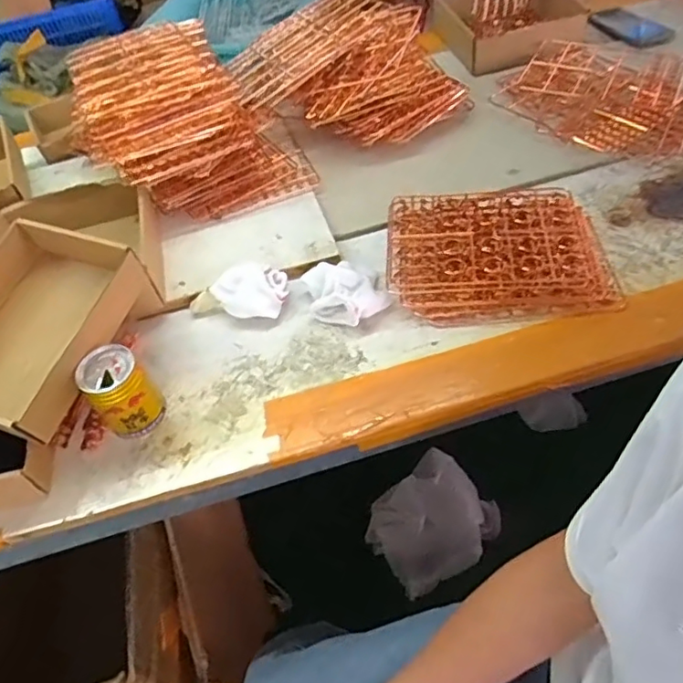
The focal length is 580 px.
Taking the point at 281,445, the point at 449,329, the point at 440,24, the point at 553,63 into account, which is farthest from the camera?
the point at 440,24

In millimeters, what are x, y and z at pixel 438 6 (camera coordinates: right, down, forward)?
(169, -580, 1005)

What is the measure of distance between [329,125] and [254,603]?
0.855m

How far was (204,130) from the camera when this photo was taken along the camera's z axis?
2.361ft

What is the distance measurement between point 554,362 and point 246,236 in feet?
1.364

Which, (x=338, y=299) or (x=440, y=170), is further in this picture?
(x=440, y=170)

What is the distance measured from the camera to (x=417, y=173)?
0.852 m

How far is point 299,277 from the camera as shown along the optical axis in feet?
2.435

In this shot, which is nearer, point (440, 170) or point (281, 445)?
point (281, 445)

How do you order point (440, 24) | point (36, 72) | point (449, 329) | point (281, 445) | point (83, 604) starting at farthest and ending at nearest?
point (36, 72) → point (440, 24) → point (83, 604) → point (449, 329) → point (281, 445)

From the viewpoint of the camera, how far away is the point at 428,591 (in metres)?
1.060

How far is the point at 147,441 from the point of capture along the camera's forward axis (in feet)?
2.030

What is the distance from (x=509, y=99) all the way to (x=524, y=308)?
1.264ft

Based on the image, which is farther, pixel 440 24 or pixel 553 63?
pixel 440 24

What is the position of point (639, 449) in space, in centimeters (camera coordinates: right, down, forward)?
(16.2, 5.9, 31.5)

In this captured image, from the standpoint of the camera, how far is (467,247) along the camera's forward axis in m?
0.685

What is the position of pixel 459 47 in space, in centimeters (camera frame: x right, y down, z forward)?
(19.4, -48.2, 95.0)

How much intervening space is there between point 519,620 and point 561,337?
303mm

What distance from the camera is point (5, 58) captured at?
6.164 ft

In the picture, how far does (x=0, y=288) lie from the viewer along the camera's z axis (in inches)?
25.32

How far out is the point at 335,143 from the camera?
849 mm

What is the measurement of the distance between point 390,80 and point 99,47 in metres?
0.413

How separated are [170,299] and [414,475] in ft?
2.060
